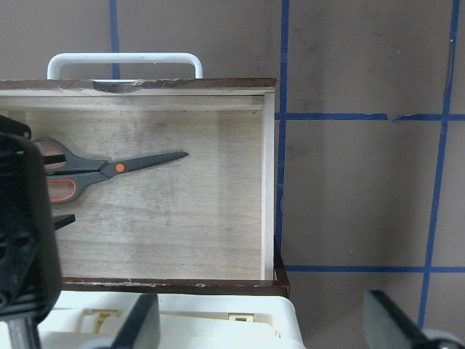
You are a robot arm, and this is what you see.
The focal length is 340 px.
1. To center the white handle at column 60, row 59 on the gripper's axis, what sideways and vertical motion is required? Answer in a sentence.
To line the gripper up with the white handle at column 60, row 59 in its own frame, it should move 0.200 m left and 0.163 m up.
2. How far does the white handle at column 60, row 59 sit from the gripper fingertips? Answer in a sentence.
Distance from the claw tips to the white handle at column 60, row 59 is estimated at 0.338 m.
